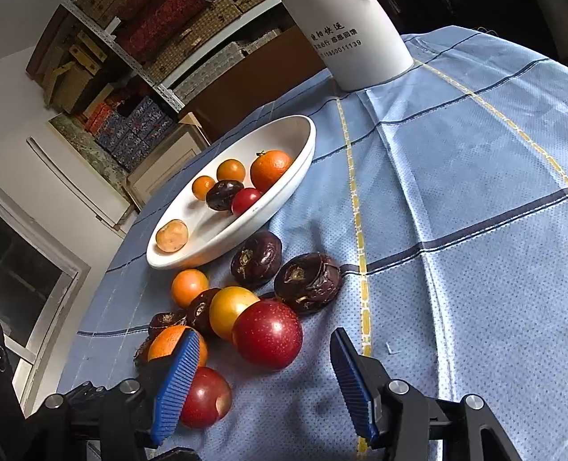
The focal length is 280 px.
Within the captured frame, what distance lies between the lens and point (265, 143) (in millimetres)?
391

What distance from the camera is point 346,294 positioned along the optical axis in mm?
151

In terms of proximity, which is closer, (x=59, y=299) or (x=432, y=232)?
(x=432, y=232)

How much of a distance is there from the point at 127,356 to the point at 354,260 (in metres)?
0.28

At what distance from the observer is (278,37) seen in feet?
3.18

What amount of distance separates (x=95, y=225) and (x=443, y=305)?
164.7cm

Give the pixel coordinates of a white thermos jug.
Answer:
(349, 27)

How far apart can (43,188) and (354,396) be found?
1.67 m

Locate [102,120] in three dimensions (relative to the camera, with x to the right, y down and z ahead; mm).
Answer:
(-1087, -717, 1321)

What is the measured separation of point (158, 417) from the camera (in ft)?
0.19

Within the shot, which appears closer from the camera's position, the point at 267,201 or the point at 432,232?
the point at 432,232

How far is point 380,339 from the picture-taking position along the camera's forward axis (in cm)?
12.5

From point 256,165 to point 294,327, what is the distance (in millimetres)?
170

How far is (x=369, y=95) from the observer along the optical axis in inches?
13.05

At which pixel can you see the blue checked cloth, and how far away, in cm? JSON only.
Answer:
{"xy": [487, 228], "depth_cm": 12.5}

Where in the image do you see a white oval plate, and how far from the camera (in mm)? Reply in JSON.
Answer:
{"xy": [300, 157], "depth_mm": 234}

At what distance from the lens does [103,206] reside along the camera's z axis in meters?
1.37

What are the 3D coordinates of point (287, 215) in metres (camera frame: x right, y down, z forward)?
(0.004, -0.014, 0.257)

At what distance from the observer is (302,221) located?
23.4 cm

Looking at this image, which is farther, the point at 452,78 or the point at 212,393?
the point at 452,78
